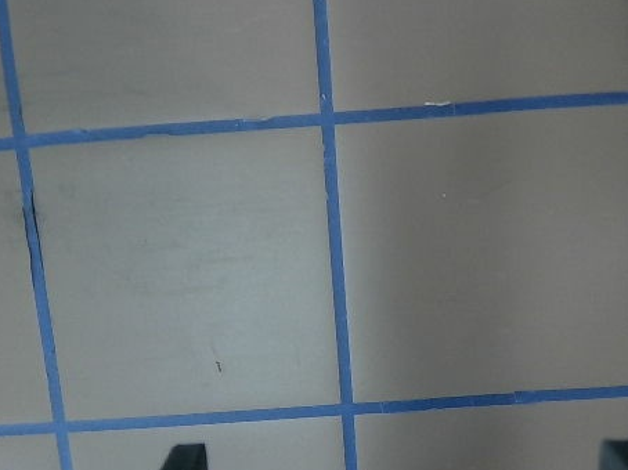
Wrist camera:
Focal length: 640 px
**I need the actual distance from pixel x=408, y=32 to pixel x=350, y=320, not the on-screen one.**
22.9 cm

**Along the viewing direction, how far away is pixel x=408, y=32?**
47.8 cm

**Could you check if pixel x=350, y=320 is closer to the camera than 80 cm?**
Yes

**How far would I have to move to get from pixel x=477, y=162 to pixel x=371, y=224 in a straight line?**
9.6 cm

**In this picture, how far from the camera is pixel x=423, y=372?**
52.1 cm

**How far is it from pixel x=162, y=353 over to pixel x=423, y=372?**
21.4 cm

**What depth would a depth sensor at the camera report for pixel x=352, y=336?**
52.0 cm

**I'd like the distance from the camera to pixel x=477, y=162.**
49.0 cm

